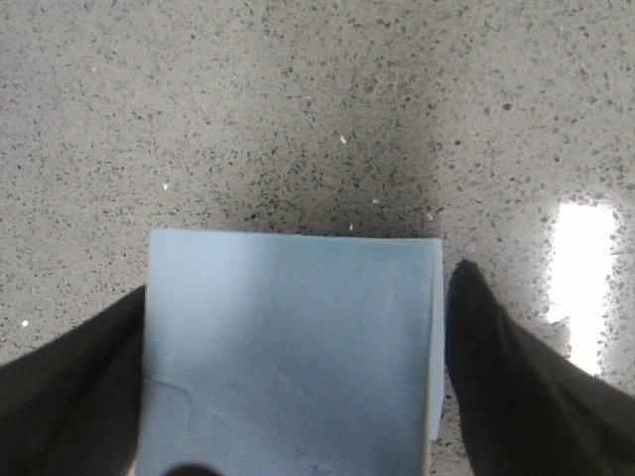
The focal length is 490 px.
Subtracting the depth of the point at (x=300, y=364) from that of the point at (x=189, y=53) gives 158 millimetres.
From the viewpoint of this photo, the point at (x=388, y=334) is 84 millimetres away.
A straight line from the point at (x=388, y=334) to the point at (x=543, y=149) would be 139 millimetres long.
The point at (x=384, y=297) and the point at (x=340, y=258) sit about 10 millimetres from each other.
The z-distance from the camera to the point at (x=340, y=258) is 85 millimetres.
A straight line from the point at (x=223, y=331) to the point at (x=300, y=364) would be 15 millimetres long.
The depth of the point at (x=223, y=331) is 87 millimetres.
